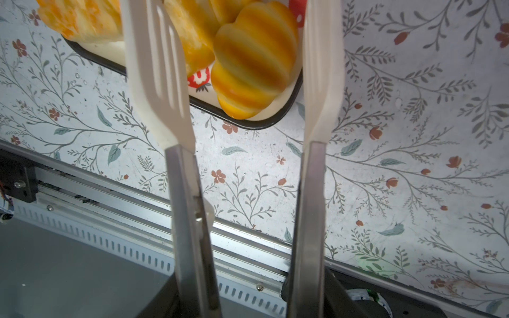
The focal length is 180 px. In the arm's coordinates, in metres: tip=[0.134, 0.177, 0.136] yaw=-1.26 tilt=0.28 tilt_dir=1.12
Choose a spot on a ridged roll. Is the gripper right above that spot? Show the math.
Ridged roll: at (253, 60)
Spot straight below the gripper: (271, 170)
Gap right in the image ~ -0.012 m
Gap up in the image ~ 0.101 m
Image right, in the arm's axes = (cos(yaw), sin(yaw)) = (cos(-1.26), sin(-1.26)) = (0.306, -0.952)
Image up, in the arm's axes = (-sin(yaw), cos(yaw)) = (0.952, 0.306)
Move = gap right * image right + gap up * image up = -0.012 * (0.306, -0.952) + 0.101 * (0.952, 0.306) = (0.092, 0.042) m
Target = tip + move = (0.134, 0.177) + (0.092, 0.042) = (0.226, 0.219) m
Distance to move = sqrt(0.092**2 + 0.042**2) = 0.101 m
Lined up (within 0.02 m)? 0.101 >= 0.02, so no
